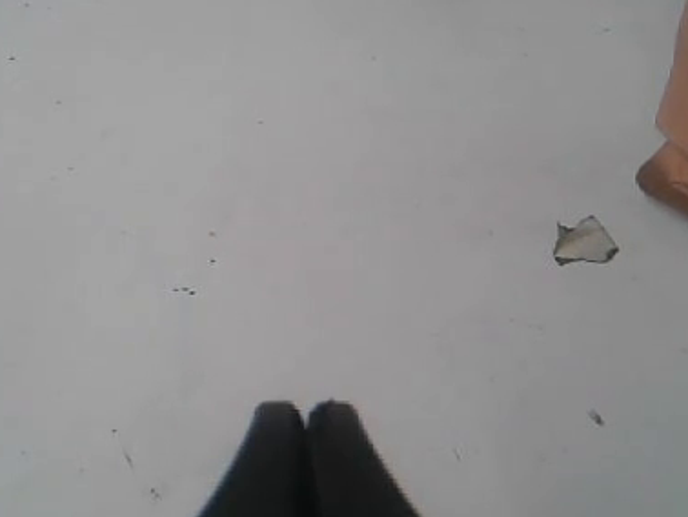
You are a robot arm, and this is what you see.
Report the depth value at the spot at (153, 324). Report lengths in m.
0.322

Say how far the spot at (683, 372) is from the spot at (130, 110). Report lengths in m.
0.268

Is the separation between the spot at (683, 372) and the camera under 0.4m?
Yes

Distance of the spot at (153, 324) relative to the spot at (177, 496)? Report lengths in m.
0.071

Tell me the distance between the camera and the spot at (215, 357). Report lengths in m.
0.307

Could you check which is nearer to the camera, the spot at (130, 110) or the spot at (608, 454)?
spot at (608, 454)

